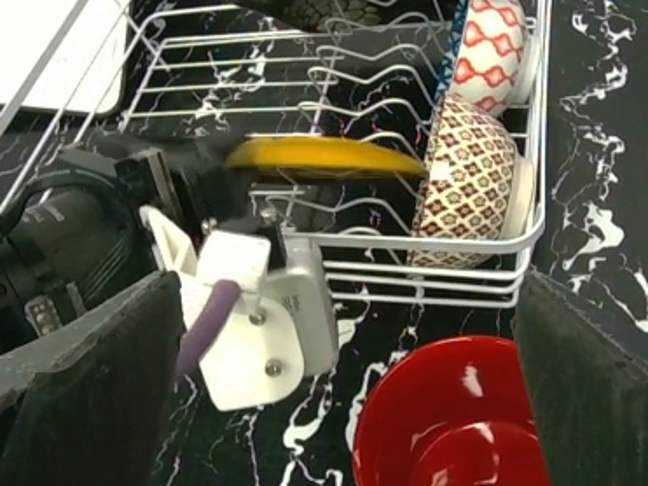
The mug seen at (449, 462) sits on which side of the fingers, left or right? Right.
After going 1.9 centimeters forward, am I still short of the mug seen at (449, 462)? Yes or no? Yes.
